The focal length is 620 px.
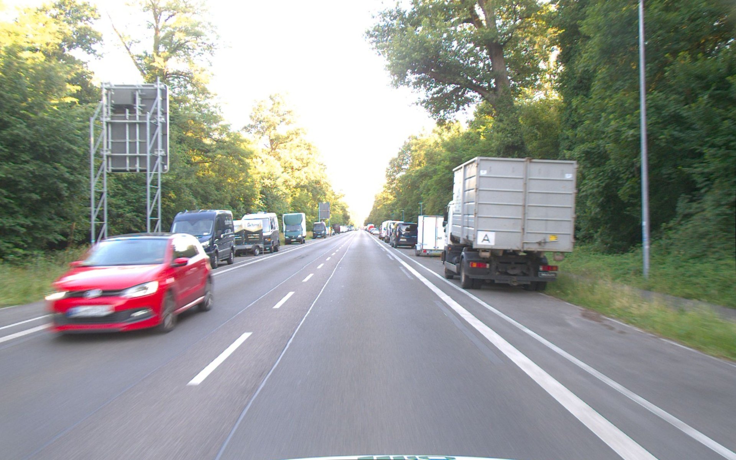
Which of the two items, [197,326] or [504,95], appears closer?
[197,326]

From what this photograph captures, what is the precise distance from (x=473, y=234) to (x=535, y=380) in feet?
29.0

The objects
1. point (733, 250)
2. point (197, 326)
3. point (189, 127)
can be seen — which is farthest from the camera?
point (189, 127)

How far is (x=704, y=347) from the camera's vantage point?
8.70 meters

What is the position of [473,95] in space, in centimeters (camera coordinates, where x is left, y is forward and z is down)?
(-668, 4147, -836)

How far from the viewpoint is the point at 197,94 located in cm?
5402

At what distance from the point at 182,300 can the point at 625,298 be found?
27.7ft

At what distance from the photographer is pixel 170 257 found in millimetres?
12297

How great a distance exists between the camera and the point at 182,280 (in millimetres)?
10054

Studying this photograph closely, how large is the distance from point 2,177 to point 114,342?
54.4ft

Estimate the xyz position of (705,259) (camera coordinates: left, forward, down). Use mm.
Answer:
(-9510, 17730, 905)

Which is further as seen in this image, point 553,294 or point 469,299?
point 553,294

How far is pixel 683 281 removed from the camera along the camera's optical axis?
1698 cm

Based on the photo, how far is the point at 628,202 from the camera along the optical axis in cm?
2611

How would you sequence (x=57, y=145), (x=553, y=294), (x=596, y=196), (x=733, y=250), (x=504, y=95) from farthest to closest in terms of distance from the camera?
(x=504, y=95) → (x=596, y=196) → (x=57, y=145) → (x=733, y=250) → (x=553, y=294)

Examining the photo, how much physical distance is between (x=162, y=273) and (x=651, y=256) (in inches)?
634

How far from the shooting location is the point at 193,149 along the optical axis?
47561 mm

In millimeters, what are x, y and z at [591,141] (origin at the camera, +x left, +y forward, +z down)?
(-9548, 27178, -3535)

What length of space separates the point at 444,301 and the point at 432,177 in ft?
182

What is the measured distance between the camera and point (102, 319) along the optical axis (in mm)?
9373

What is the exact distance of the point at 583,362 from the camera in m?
7.41

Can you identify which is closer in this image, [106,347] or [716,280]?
[106,347]

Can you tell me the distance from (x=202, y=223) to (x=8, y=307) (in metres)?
12.3
